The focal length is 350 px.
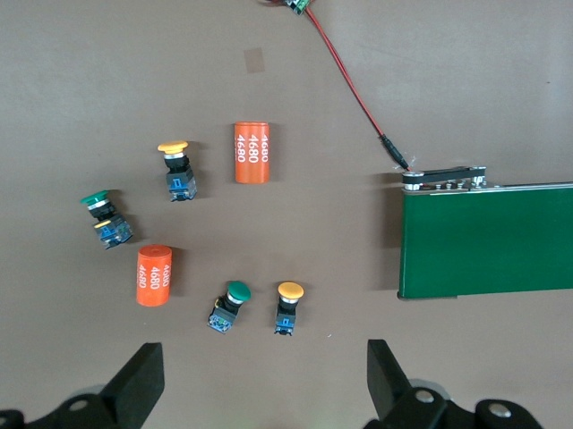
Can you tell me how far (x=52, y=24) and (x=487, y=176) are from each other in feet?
2.043

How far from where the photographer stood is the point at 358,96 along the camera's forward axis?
0.469 m

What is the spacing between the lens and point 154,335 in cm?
56.9

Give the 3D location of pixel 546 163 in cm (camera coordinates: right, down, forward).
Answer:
(37.8, -8.2, 50.5)

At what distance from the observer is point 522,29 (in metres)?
0.451

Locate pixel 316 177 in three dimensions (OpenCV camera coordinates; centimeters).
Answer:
(3.9, -5.9, 50.2)

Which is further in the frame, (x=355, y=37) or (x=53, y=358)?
(x=53, y=358)

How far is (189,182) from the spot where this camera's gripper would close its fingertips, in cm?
34.8

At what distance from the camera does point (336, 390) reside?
0.612 metres

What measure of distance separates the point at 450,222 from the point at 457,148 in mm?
116

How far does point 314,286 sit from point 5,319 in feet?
1.627

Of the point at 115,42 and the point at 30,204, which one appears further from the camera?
the point at 30,204

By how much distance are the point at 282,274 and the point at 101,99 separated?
35.6 centimetres

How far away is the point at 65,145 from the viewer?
477 millimetres

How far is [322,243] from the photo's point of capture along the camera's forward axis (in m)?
0.532

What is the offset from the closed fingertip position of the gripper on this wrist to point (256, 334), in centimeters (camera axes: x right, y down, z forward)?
(-4.4, 13.1, 41.1)

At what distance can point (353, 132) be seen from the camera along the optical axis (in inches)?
19.08

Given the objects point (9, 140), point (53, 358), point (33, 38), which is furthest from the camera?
point (53, 358)

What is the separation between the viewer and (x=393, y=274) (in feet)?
1.804

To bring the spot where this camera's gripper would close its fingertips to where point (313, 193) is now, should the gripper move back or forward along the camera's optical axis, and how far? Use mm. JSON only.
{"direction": "forward", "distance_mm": 344}

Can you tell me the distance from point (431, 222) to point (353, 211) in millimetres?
112

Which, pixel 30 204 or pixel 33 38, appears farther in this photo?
pixel 30 204

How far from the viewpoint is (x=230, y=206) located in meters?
0.512

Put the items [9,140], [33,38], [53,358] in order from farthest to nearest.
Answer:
1. [53,358]
2. [9,140]
3. [33,38]

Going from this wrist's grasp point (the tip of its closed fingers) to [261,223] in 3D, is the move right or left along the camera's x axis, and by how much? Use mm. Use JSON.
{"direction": "left", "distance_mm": 31}

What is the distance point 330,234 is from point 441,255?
157 millimetres

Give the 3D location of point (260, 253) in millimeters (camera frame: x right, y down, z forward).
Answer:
(-45, 54, 534)
